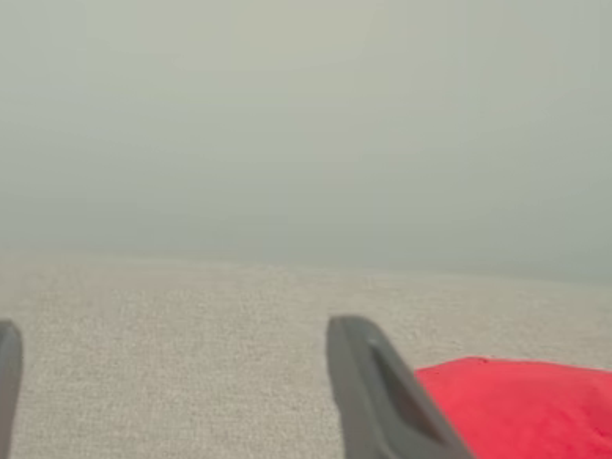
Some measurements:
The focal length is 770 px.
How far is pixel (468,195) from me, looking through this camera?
89.8 cm
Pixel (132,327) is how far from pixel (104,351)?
3.4 cm
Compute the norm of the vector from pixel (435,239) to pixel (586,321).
39.9 cm
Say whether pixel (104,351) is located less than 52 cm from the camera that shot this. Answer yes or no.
yes
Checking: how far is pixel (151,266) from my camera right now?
52.7 cm
